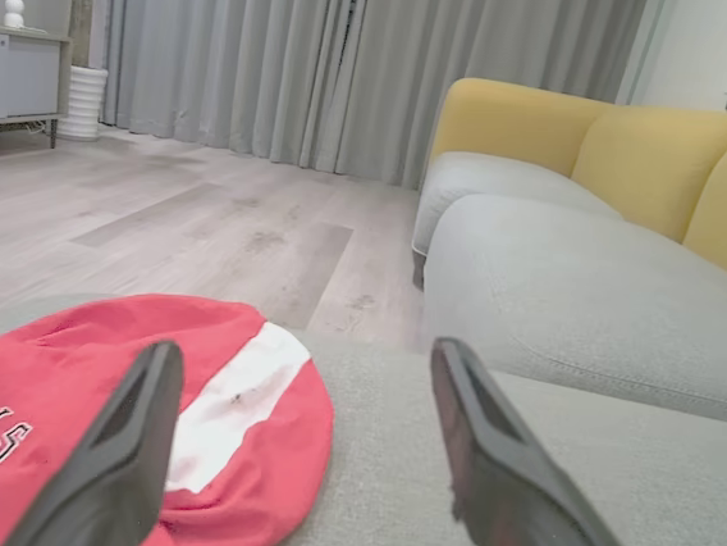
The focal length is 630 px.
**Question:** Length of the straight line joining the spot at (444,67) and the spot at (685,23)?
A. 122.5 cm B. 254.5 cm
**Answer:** A.

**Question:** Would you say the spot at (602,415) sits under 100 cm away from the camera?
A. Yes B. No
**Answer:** A.

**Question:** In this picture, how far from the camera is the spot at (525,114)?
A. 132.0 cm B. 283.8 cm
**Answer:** B.

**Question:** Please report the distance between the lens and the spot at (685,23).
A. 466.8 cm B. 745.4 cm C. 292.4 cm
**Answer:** C.

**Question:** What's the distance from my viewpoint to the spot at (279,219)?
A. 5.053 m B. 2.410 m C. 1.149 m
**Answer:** B.

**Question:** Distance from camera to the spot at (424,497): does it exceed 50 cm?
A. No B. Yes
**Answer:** A.

